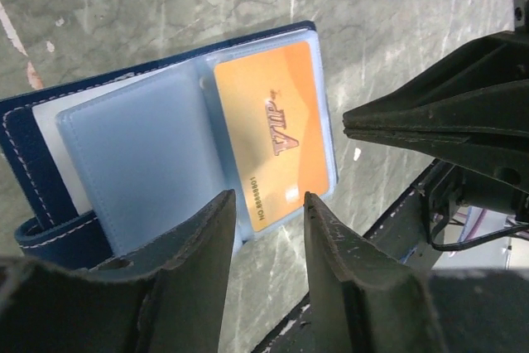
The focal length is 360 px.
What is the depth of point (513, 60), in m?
0.149
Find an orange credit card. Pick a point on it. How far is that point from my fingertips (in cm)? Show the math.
Where the fingertips would meet: at (269, 198), depth ≈ 14.9 cm
Orange credit card: at (266, 88), depth ≈ 16.8 cm
Forward = object depth − fingertip depth = 16.8 − 14.9 = 1.9 cm
Right of the fingertips ≈ -0.2 cm
Down from the fingertips ≈ -4.9 cm
Total distance = √(forward² + right² + down²) = √(1.9² + (-0.2)² + (-4.9)²) = 5.3 cm
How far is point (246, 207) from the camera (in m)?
0.174
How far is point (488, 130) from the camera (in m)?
0.133
